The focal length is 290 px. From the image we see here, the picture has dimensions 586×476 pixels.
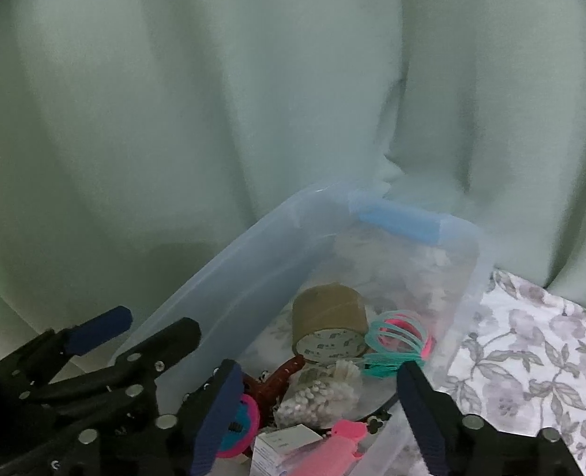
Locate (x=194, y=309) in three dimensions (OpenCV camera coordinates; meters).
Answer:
(-0.089, 0.061, 0.240)

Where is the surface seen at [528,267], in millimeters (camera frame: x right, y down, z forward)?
(323, 25, 300)

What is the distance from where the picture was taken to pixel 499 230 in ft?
1.01

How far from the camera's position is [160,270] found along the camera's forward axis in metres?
0.33

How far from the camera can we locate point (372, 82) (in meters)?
0.31

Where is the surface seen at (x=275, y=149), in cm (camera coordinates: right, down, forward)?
(-2.6, -12.6, 39.6)

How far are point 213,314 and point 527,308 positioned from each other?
39.8 cm

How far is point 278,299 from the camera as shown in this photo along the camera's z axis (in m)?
0.33

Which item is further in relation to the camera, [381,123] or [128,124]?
[381,123]

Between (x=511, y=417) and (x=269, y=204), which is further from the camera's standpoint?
(x=269, y=204)

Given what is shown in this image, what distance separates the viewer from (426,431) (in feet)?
0.22

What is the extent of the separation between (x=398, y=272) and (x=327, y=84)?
27.6 cm

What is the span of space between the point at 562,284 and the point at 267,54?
0.48 meters

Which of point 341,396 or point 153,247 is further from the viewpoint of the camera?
point 153,247

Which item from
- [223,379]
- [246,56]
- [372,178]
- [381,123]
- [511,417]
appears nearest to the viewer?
[223,379]

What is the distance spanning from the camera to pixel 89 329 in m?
0.15

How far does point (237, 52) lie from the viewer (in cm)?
30.9

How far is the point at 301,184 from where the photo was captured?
416 mm

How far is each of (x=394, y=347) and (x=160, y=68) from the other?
0.36 m

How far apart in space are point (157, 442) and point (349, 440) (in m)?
0.15

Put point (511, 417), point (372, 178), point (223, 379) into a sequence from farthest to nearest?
point (372, 178) → point (511, 417) → point (223, 379)

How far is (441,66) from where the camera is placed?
0.23 meters

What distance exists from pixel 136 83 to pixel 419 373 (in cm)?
31.0
